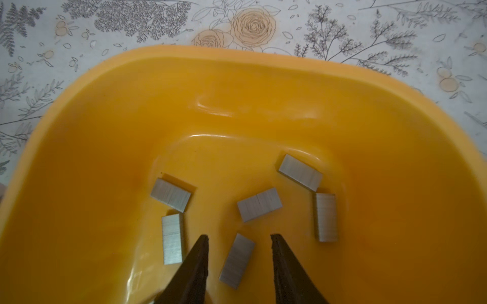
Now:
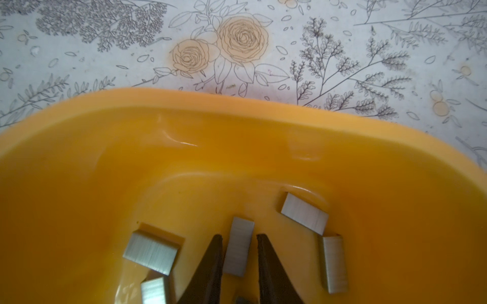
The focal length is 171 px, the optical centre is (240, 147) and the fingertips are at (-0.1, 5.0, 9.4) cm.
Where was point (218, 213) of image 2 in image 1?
[226, 169]
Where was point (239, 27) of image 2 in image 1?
[250, 18]
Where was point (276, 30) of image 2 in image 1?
[283, 18]
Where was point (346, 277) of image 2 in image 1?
[337, 230]
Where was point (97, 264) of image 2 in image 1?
[131, 196]
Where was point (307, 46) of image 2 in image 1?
[311, 31]
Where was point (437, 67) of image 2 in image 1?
[447, 44]
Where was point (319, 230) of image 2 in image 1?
[313, 187]
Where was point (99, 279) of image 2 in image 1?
[132, 208]
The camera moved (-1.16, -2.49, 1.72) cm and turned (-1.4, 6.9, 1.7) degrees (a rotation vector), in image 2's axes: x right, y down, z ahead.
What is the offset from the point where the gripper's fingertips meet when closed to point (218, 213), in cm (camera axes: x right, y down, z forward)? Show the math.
Match in image 1: (226, 169)
Lens distortion: small
Corrected for the turn = (226, 169) rotated by (1.4, -6.9, -1.7) degrees = (206, 166)
Parallax in y = 166 − 213 = -47 px
Pixels from centre = 166 − 147 = 19 px
Depth = (focal length × move down − pixels from centre × move ahead) ÷ parallax = (171 × (-2.49) − 19 × 1.72) ÷ (-47) = (-425.79 − 32.68) ÷ (-47) = -458.47 ÷ (-47) = 9.8 cm
Right of the camera ≈ -1.2 cm
Down from the camera ≈ 3.5 cm
From the fingertips = (right, down, depth) − fingertips = (-1.2, 3.5, 9.8) − (-0.1, 5.0, 9.4) = (-1.1, -1.5, 0.4) cm
Would the fingertips close on that exact spot? maybe
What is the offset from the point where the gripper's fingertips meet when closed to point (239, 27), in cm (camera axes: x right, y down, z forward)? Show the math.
Match in image 1: (250, 18)
Lens distortion: small, but non-square pixels can throw off triangulation
Depth ≈ 13.1 cm
Right of the camera ≈ -0.1 cm
Down from the camera ≈ -8.6 cm
From the fingertips = (right, down, depth) − fingertips = (-0.1, -8.6, 13.1) − (-0.1, 5.0, 9.4) = (0.0, -13.6, 3.7) cm
Would the fingertips close on that exact spot? no
